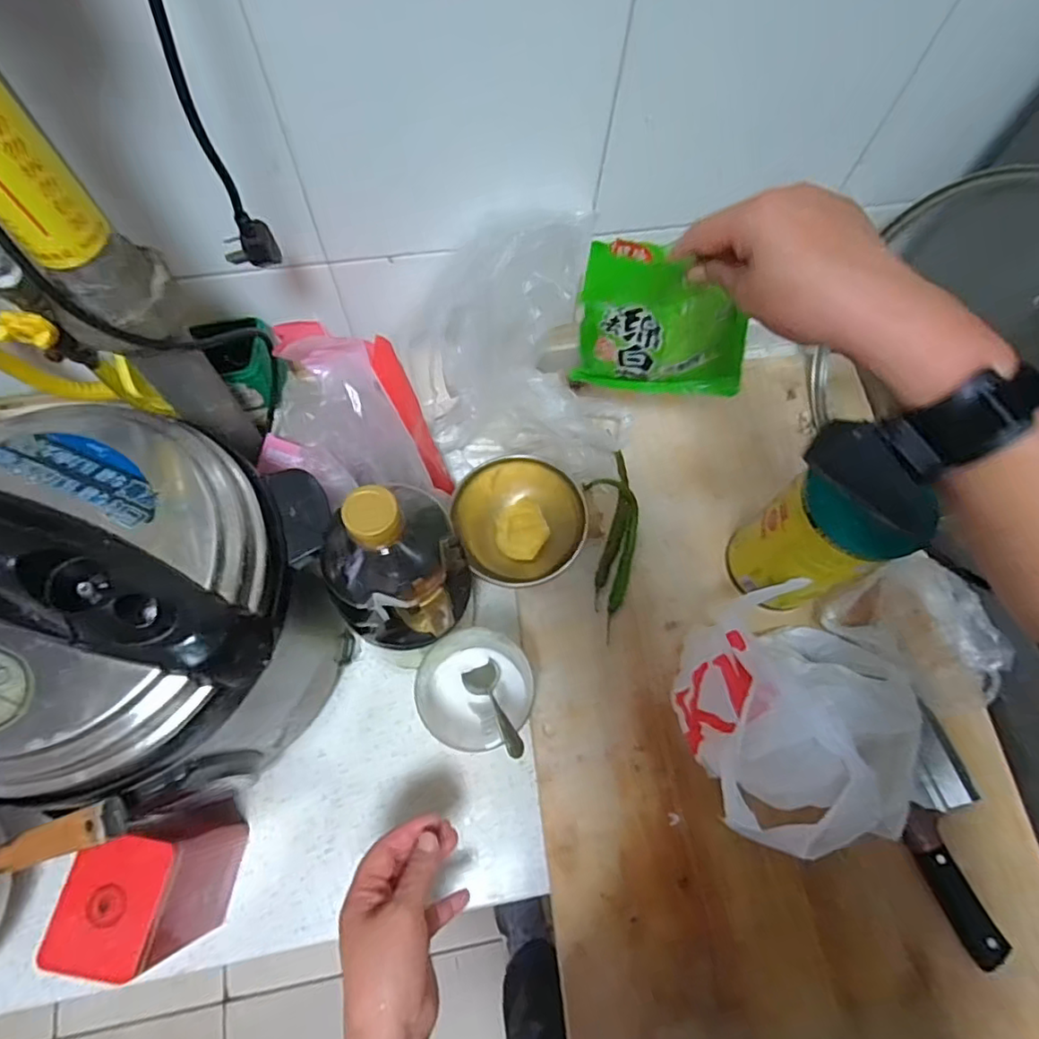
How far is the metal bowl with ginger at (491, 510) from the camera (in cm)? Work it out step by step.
Edges: (451, 519), (588, 519)
Real size ~ 14.0 cm
Size in pixels = 588 - 451 = 137 px
Focal length ~ 590 px
Distance = focal length * real size / size in pixels = 590 * 14.0 / 137 = 60.3 cm
